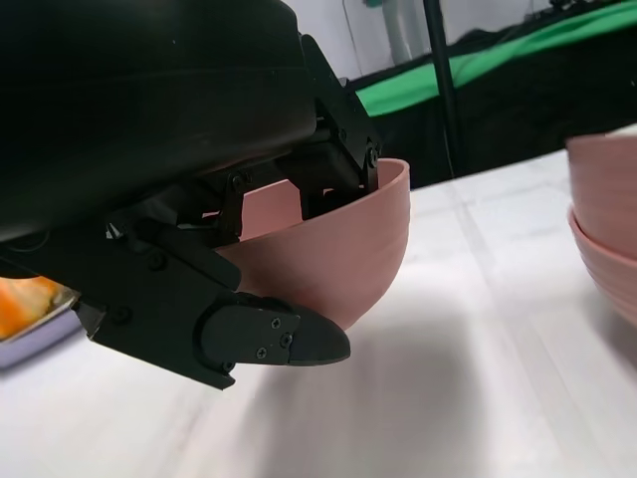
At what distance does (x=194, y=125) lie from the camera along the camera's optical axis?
0.07 m

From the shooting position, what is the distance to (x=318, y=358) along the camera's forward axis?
0.12 m

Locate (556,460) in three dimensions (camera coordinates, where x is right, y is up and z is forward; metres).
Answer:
(0.082, -0.078, 0.137)

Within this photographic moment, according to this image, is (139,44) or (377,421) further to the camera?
(377,421)

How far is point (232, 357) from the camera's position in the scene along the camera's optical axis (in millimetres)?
97

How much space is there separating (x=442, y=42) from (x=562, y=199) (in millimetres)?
528

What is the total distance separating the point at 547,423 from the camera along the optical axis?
0.15m

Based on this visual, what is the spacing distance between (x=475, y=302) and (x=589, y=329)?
0.200 ft

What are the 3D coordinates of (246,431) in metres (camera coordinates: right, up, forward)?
(-0.039, -0.097, 0.197)

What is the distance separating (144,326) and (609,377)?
177 mm

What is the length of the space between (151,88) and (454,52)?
32.95 inches

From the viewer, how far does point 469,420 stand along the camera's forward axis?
6.41 inches

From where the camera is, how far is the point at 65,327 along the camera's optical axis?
1.163 ft

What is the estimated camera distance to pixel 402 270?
11.87 inches

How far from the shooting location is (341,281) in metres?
0.13

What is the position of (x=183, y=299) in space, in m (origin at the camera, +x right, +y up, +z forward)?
(-0.031, -0.013, 0.088)

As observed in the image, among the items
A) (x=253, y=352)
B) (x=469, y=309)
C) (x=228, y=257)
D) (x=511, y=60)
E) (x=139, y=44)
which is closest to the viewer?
(x=139, y=44)

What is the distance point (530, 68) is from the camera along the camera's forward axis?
0.64m

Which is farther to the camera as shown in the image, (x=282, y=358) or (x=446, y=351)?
(x=446, y=351)

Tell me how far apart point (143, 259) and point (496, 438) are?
145 millimetres

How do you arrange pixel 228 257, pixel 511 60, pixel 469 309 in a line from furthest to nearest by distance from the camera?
pixel 511 60, pixel 469 309, pixel 228 257

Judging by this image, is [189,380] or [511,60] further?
[511,60]

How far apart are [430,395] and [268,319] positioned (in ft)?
0.38
